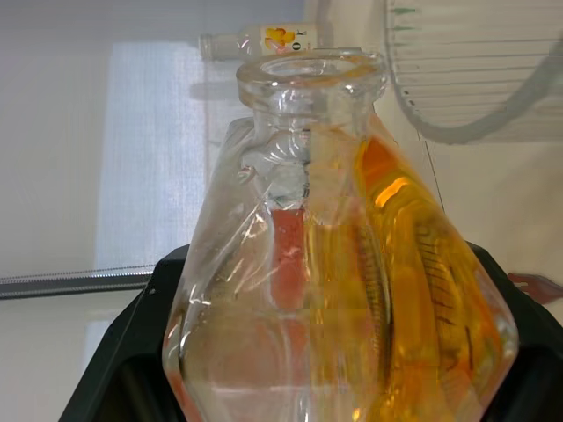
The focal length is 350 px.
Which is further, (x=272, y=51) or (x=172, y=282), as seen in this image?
(x=272, y=51)

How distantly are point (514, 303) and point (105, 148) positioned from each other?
2.477 feet

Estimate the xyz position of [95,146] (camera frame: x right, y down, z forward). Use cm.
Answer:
(-36.2, -12.8, 69.2)

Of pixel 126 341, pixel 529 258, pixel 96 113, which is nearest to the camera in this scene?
pixel 126 341

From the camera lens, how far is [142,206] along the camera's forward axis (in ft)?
2.36

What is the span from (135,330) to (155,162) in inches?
27.46

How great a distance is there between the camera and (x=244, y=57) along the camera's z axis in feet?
1.67

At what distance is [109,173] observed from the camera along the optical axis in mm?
704

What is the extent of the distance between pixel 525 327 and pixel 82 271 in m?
0.80

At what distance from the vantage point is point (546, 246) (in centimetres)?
14.9

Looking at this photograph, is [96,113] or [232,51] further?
[96,113]

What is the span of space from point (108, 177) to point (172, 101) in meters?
0.20

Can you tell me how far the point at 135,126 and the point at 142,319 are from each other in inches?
28.37

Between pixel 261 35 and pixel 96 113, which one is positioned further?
pixel 96 113

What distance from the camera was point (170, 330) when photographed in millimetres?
61

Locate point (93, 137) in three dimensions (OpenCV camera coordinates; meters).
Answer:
(-0.364, -0.145, 0.690)

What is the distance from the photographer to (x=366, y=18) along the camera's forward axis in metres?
0.34

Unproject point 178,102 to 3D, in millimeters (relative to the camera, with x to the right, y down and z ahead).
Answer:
(-200, -220, 706)

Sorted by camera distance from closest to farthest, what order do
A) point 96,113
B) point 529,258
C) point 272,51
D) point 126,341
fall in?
1. point 126,341
2. point 529,258
3. point 272,51
4. point 96,113

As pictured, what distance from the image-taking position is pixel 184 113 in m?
0.71

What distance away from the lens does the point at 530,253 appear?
0.519 feet

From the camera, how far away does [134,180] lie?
2.334 feet

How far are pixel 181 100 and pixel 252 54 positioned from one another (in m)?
0.26
